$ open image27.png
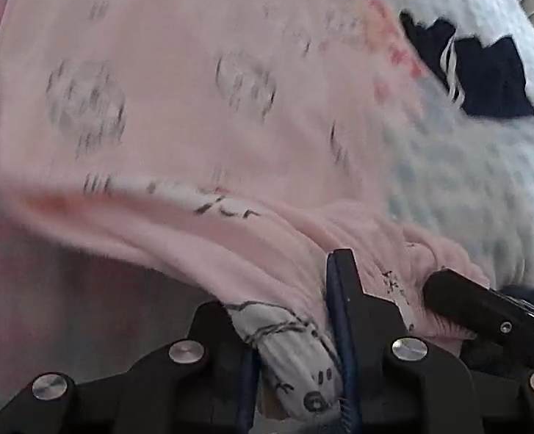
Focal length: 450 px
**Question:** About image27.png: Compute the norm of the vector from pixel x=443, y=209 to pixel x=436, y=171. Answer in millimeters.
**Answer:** 32 mm

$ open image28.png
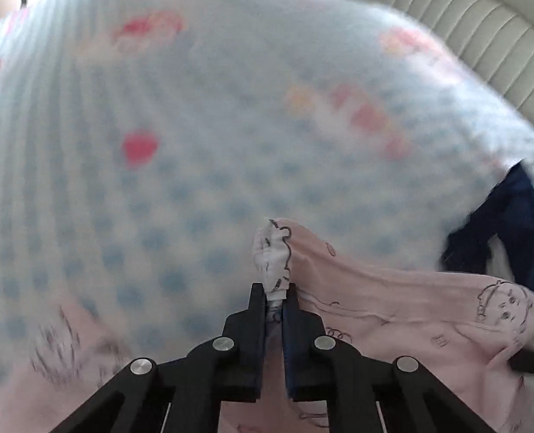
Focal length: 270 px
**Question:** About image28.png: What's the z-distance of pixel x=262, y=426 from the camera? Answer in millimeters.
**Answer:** 96 mm

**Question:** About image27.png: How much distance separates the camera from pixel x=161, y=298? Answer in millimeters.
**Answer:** 176 mm

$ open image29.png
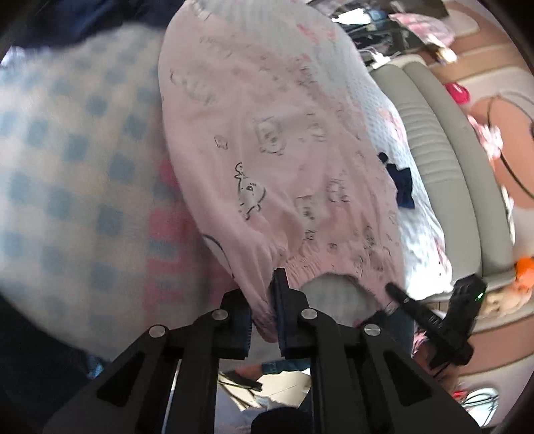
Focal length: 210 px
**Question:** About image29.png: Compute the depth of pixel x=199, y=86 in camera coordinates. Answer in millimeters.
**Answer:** 126 mm

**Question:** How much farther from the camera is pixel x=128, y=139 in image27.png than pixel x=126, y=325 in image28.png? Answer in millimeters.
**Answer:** 53 mm

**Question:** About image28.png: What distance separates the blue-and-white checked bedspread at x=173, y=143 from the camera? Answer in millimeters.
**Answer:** 191 mm

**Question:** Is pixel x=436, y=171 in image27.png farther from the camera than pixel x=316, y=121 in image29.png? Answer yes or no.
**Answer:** Yes

